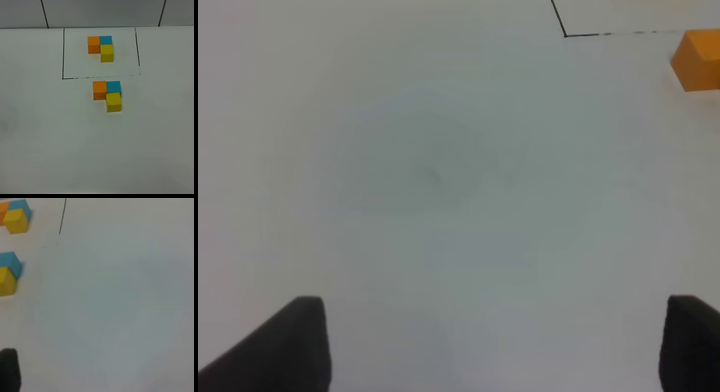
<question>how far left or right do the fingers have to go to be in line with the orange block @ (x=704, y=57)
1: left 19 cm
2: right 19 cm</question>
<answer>2</answer>
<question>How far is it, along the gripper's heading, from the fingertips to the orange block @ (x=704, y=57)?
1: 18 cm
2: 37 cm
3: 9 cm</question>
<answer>2</answer>
